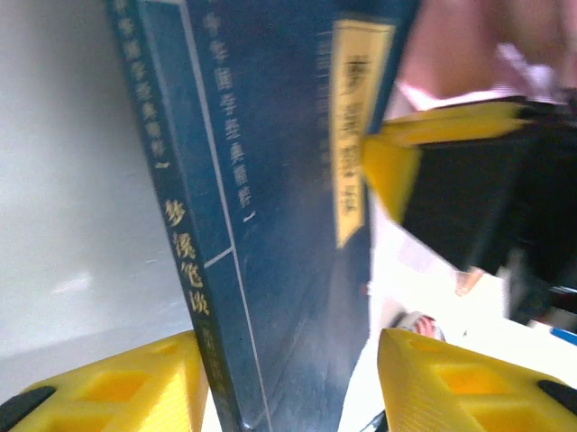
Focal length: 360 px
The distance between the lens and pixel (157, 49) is 6 cm.
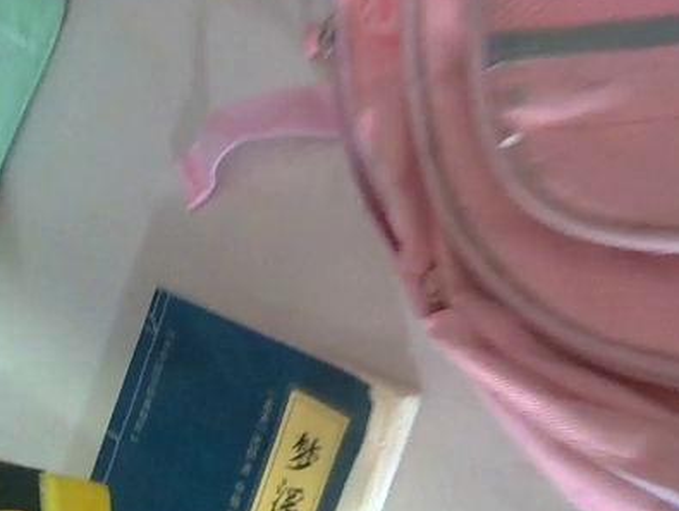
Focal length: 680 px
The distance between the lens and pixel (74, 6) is 37 cm.
